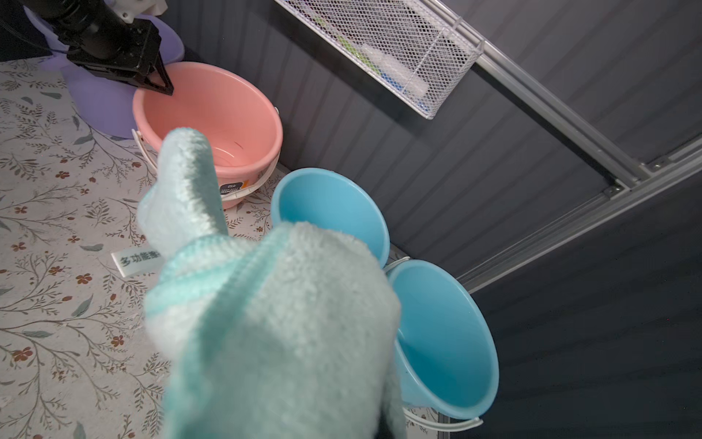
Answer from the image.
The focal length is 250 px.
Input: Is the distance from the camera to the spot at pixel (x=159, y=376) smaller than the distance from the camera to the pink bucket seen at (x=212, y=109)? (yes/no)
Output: Yes.
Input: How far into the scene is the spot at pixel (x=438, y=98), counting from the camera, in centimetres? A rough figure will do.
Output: 42 cm.
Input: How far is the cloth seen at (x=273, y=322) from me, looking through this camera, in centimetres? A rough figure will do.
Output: 5 cm.
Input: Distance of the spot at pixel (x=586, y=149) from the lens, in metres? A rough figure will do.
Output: 0.46 m.
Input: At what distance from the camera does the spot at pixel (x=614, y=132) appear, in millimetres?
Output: 442 mm.
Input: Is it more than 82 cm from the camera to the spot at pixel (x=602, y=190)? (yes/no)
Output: No.
